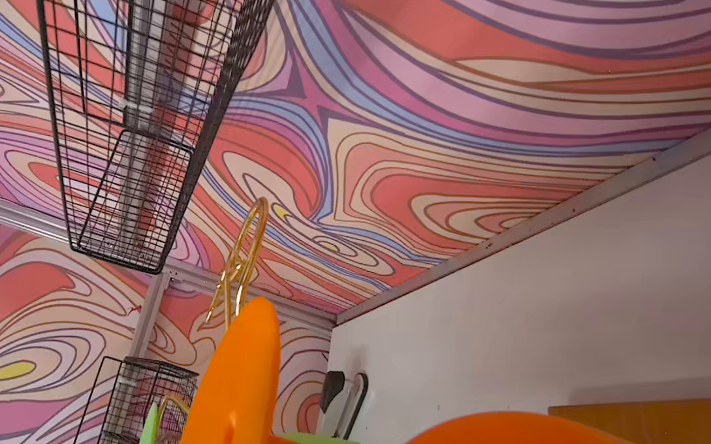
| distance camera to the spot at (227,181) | 60.8 cm |
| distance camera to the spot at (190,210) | 68.7 cm |
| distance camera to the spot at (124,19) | 40.0 cm |
